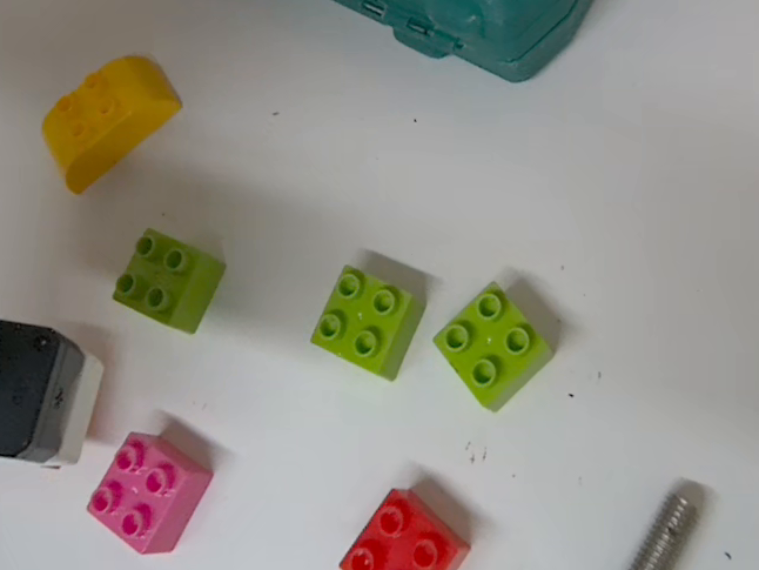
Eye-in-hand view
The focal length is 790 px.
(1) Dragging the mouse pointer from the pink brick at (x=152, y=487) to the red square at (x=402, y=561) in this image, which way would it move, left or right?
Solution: right
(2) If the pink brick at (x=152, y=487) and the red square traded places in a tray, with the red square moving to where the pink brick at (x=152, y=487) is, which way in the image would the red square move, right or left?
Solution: left
